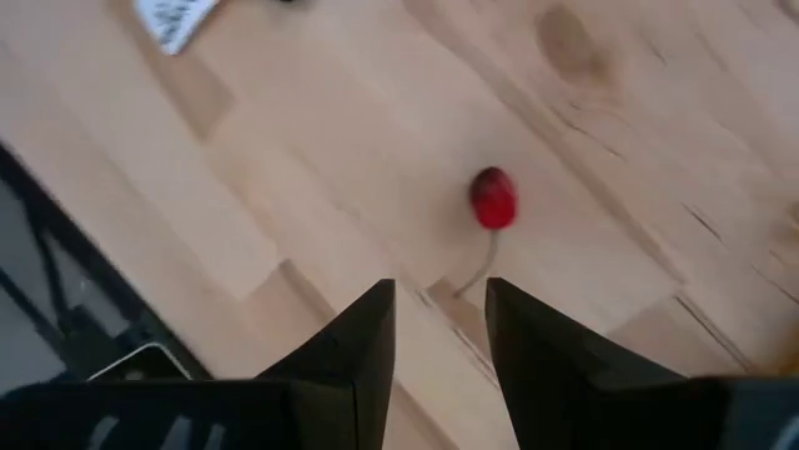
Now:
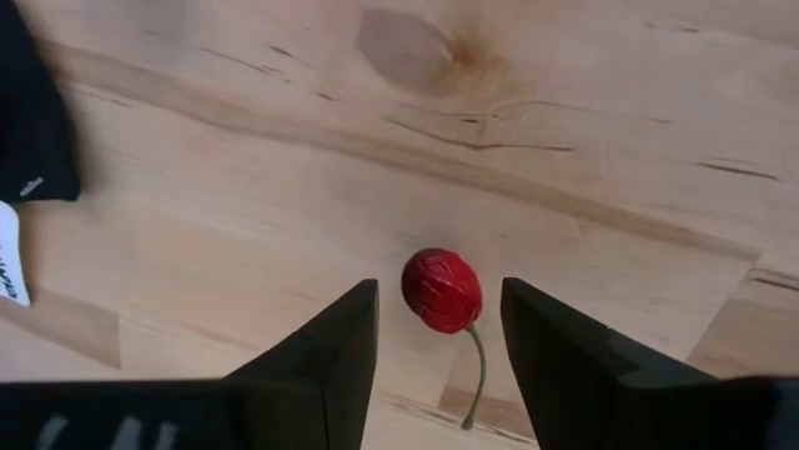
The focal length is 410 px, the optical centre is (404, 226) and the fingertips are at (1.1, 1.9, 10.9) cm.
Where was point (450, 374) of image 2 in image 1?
[451, 270]
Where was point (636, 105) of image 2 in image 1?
[672, 151]
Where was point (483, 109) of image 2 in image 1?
[587, 104]
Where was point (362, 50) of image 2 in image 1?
[538, 26]
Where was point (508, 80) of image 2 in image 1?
[611, 96]
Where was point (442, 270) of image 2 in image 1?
[496, 188]
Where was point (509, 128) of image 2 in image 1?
[593, 123]
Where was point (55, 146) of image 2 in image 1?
out of view
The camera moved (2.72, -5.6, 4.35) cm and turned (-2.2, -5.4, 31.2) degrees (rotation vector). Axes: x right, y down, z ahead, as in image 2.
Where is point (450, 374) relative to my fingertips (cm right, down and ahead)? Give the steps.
Same point in image 1: (451, 270)
Lens distortion: small
With the camera's turn undone = (451, 270) rotated by (2.2, 5.4, -31.2) degrees = (501, 214)
Disparity in y = 214 - 374 = -160 px
Pixels from centre = 214 - 226 = -12 px
Depth = (focal length × move down - pixels from centre × move ahead) / disparity = (410 × (-5.6) - (-12) × 4.35) / (-160) = (-2296 - (-52.2)) / (-160) = -2243.8 / (-160) = 14.0 cm
Right of the camera = (x - centre x) × depth / focal length = (450 - 404) × 14.0 / 410 = 1.6 cm
Down from the camera = (y - centre y) × depth / focal length = (374 - 226) × 14.0 / 410 = 5.1 cm
From the fingertips = (right, down, depth) - fingertips = (1.6, 5.1, 14.0) - (1.1, 1.9, 10.9) = (0.5, 3.2, 3.1) cm
Is that point where the fingertips would close? no
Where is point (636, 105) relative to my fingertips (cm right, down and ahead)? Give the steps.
Same point in image 1: (672, 151)
Lens distortion: small
With the camera's turn undone = (672, 151) rotated by (2.2, 5.4, -31.2) degrees = (643, -19)
Disparity in y = -19 - 105 = -124 px
Pixels from centre = -19 - 226 = -245 px
Depth = (focal length × move down - pixels from centre × move ahead) / disparity = (410 × (-5.6) - (-245) × 4.35) / (-124) = (-2296 - (-1065.75)) / (-124) = -1230.25 / (-124) = 9.9 cm
Right of the camera = (x - centre x) × depth / focal length = (636 - 404) × 9.9 / 410 = 5.6 cm
Down from the camera = (y - centre y) × depth / focal length = (105 - 226) × 9.9 / 410 = -2.9 cm
From the fingertips = (right, down, depth) - fingertips = (5.6, -2.9, 9.9) - (1.1, 1.9, 10.9) = (4.5, -4.8, -1.0) cm
Is that point where the fingertips would close? no
